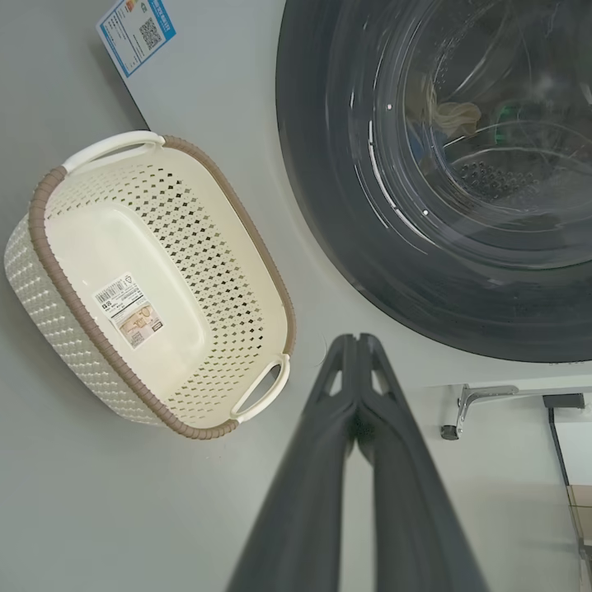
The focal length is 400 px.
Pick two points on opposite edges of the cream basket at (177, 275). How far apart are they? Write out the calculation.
Real span ≈ 24.6 cm
Opposite edges: (60, 355), (252, 226)
Span in pixels = √((252 − 60)² + (355 − 226)²) = 231 px
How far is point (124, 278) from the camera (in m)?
0.49
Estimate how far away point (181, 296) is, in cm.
56.0
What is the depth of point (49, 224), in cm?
42.7
